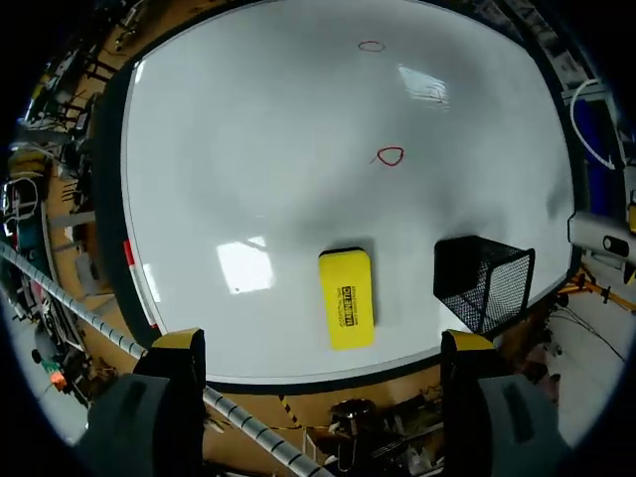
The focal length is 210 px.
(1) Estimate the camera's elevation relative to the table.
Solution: 0.211 metres
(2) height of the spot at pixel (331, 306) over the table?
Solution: 0.025 metres
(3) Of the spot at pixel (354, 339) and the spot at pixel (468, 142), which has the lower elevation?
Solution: the spot at pixel (468, 142)
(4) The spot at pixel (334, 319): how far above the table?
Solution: 0.025 metres
